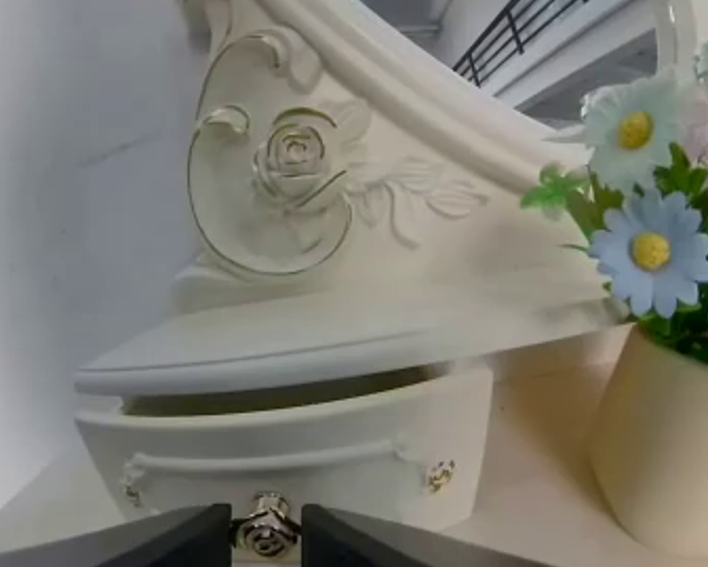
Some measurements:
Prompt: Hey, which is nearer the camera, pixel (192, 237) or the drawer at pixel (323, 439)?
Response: It looks like the drawer at pixel (323, 439) is nearer.

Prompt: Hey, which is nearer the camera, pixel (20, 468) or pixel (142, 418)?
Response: It looks like pixel (142, 418) is nearer.

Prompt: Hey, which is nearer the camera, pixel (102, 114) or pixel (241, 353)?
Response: It looks like pixel (241, 353) is nearer.

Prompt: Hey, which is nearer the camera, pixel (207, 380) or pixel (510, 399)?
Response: It looks like pixel (207, 380) is nearer.

